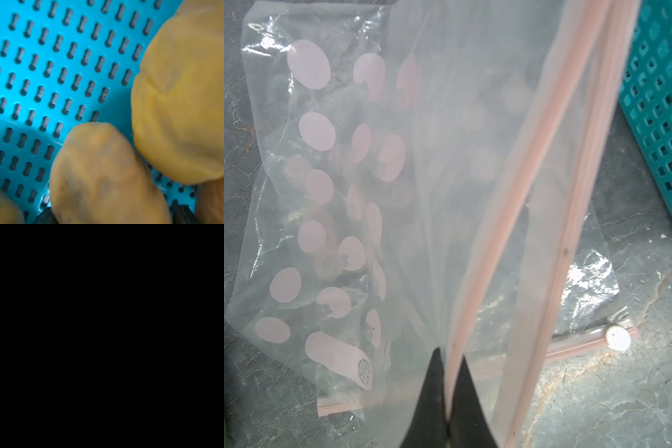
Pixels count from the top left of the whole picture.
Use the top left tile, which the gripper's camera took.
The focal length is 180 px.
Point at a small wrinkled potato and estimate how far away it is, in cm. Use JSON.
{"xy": [108, 175], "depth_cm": 6.7}
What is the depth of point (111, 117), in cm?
11.2
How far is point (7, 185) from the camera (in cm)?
11.6
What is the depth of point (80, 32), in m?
0.107
